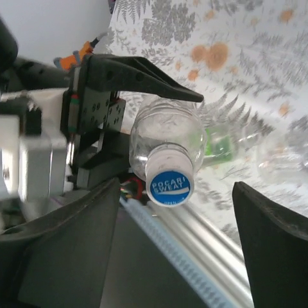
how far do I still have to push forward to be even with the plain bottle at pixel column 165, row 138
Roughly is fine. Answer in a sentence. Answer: The fingertips would draw even with the plain bottle at pixel column 165, row 138 after a forward move of 4 centimeters.
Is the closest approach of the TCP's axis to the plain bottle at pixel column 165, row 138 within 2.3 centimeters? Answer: Yes.
